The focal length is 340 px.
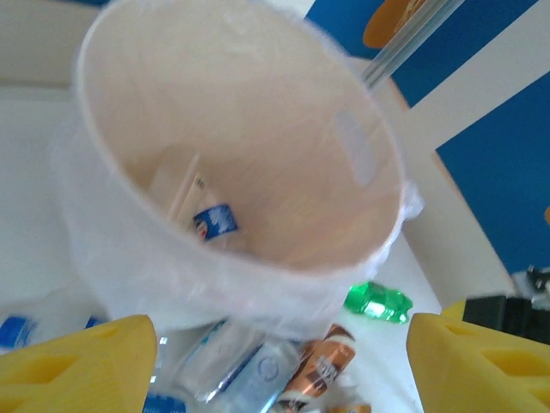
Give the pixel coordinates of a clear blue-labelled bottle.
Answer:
(214, 222)

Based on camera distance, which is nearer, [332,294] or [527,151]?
[332,294]

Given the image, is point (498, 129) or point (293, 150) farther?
point (498, 129)

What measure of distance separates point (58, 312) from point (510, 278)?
74.8 centimetres

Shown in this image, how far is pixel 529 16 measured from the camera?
57.4cm

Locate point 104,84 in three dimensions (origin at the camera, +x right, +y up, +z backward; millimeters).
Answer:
(-122, 86, -239)

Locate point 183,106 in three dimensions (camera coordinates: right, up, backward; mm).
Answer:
(-106, 115, -389)

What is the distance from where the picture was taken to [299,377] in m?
0.436

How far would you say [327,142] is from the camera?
377mm

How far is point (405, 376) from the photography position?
57.3cm

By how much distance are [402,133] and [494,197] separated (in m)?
0.240

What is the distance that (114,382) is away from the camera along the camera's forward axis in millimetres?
74

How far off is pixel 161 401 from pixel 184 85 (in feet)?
1.078

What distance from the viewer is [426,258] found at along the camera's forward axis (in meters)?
0.761

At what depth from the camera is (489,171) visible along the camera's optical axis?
2.139 ft

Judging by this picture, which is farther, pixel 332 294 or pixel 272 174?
pixel 272 174

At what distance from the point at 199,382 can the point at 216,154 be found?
278mm

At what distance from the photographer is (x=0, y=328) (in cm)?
32.2
